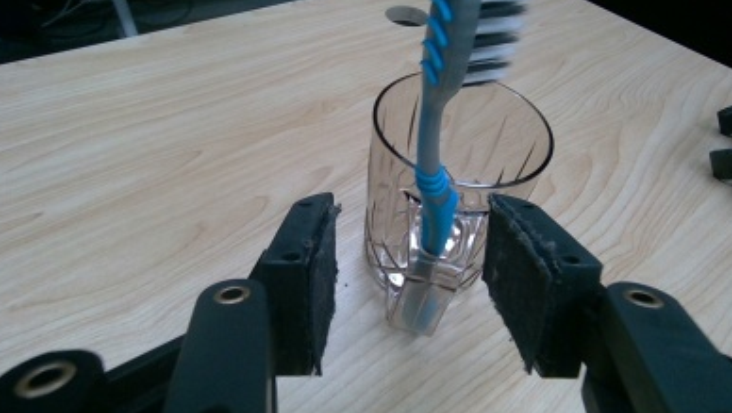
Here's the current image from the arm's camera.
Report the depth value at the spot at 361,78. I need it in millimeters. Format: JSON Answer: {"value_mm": 362}
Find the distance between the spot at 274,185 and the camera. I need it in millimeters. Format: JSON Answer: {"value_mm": 274}
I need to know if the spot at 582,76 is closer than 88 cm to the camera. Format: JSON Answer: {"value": true}
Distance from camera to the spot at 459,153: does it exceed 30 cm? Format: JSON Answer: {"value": false}
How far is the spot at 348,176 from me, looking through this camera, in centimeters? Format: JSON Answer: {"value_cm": 29}
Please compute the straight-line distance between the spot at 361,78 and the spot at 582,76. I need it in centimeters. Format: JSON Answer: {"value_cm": 22}
